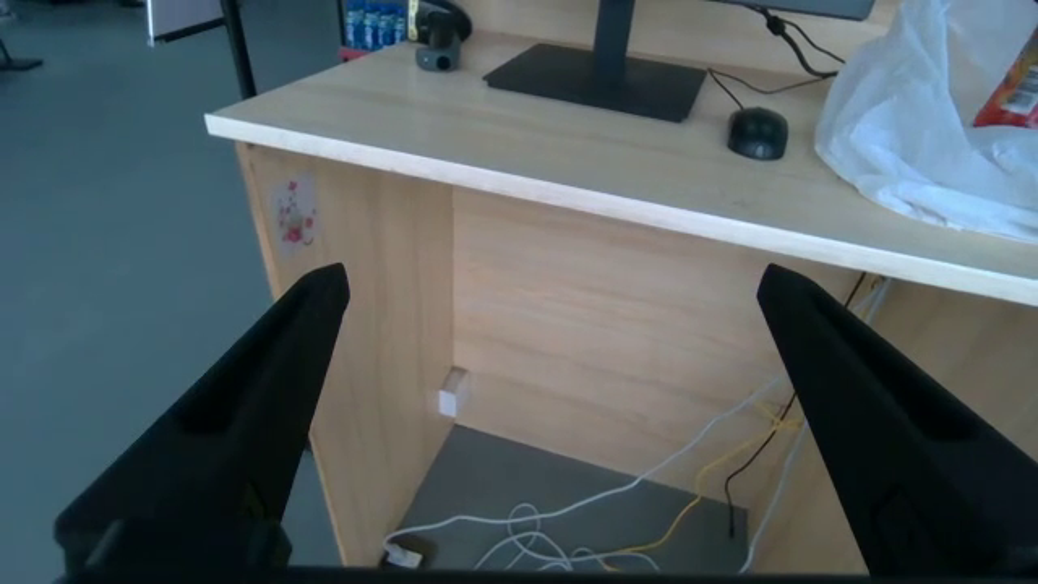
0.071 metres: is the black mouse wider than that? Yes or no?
no
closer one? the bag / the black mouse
the bag
